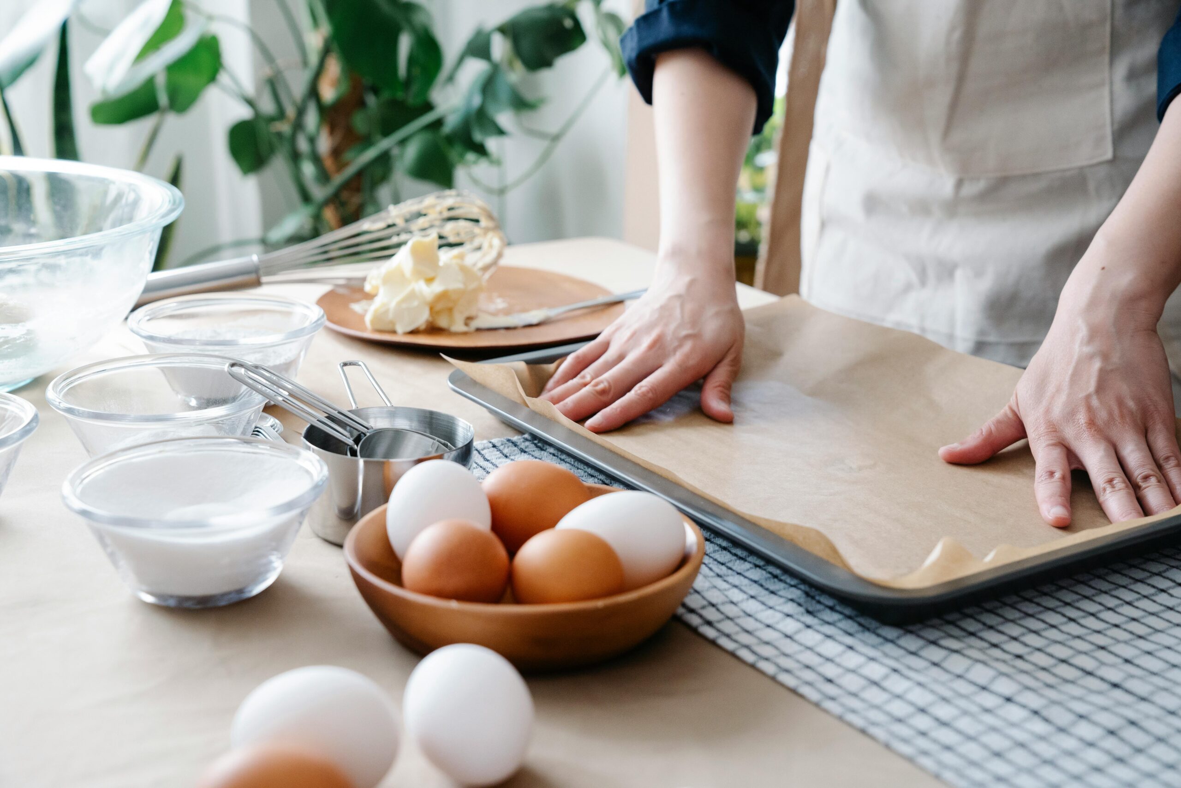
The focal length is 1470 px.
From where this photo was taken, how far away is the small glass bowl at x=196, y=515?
630 mm
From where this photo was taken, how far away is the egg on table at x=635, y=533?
606 mm
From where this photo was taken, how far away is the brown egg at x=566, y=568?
582 mm
